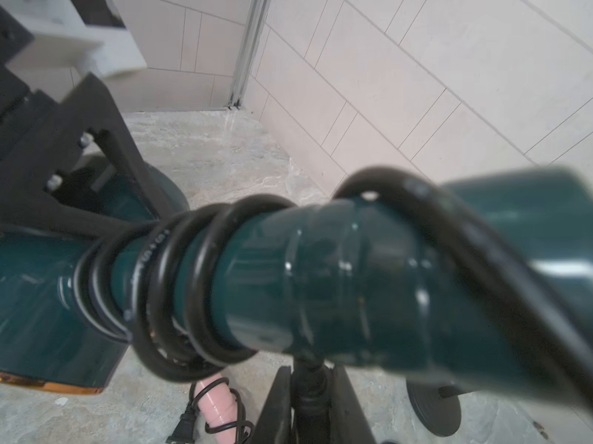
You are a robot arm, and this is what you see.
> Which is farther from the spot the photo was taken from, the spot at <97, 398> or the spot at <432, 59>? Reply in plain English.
Comparing how far the spot at <97, 398> and the spot at <432, 59> are from the camera, the farther is the spot at <432, 59>.
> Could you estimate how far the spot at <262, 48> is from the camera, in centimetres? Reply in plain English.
The spot at <262, 48> sits 69.7 centimeters from the camera.
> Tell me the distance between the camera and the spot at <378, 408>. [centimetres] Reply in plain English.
In this image, the depth of the spot at <378, 408> is roughly 37.7 centimeters.
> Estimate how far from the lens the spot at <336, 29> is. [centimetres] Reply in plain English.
The spot at <336, 29> lies at roughly 56.8 centimeters from the camera.
